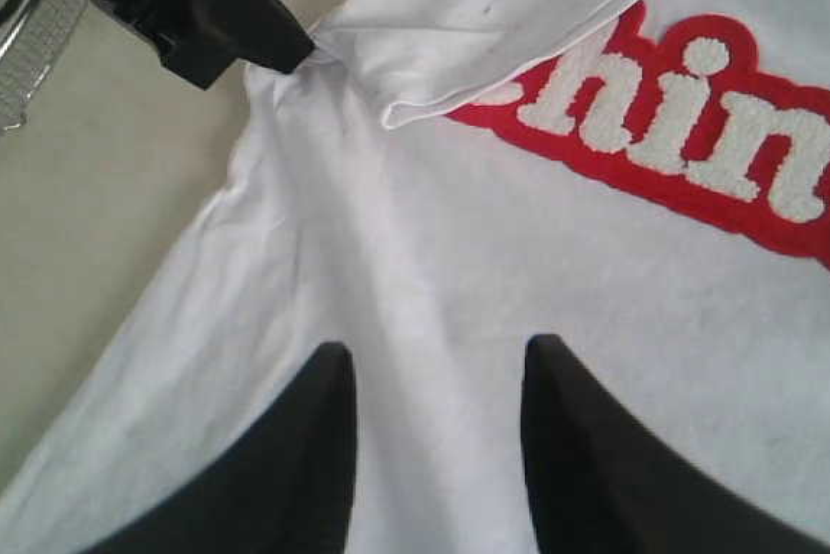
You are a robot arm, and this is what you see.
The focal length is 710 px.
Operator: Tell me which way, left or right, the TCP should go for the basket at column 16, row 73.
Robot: left
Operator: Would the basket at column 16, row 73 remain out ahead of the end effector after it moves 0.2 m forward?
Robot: Yes.
